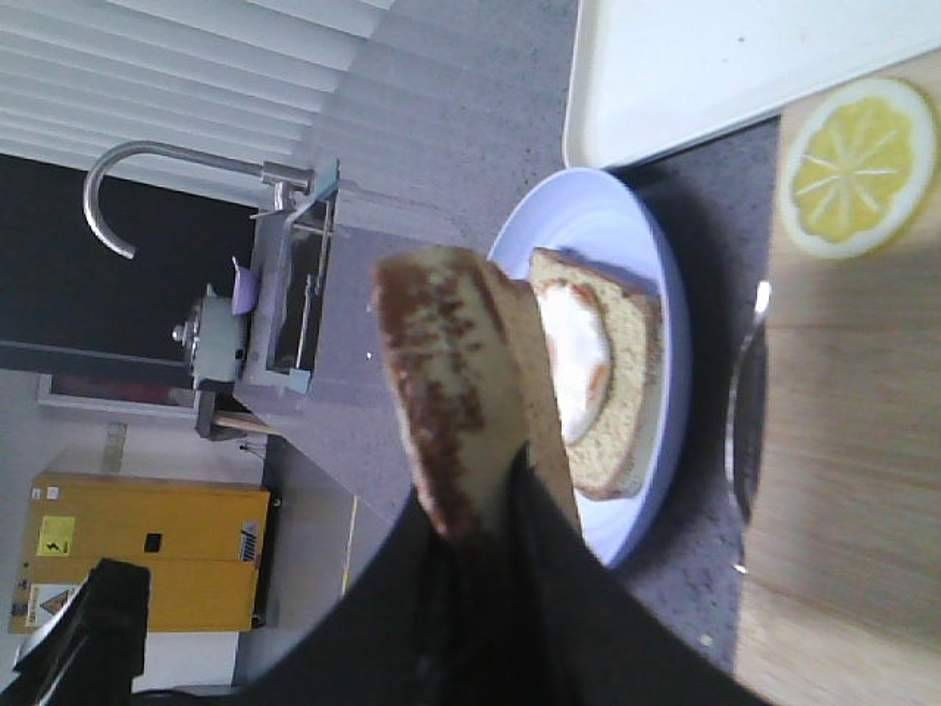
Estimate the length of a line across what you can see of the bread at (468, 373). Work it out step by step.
True size ≈ 4.2 cm
Edge pixels: (445, 247), (498, 536)
Size in the image = √((498 - 445)² + (536 - 247)²) = 294 px
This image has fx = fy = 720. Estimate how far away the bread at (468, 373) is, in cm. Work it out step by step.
Depth = focal length × true size / size in the image = 720 × 4.2 / 294 = 10.3 cm
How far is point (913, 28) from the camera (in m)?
0.246
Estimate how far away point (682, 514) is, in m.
0.318
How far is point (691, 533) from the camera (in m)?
0.312
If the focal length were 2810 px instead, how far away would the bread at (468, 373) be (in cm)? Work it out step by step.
Depth = focal length × true size / size in the image = 2810 × 4.2 / 294 = 40.1 cm
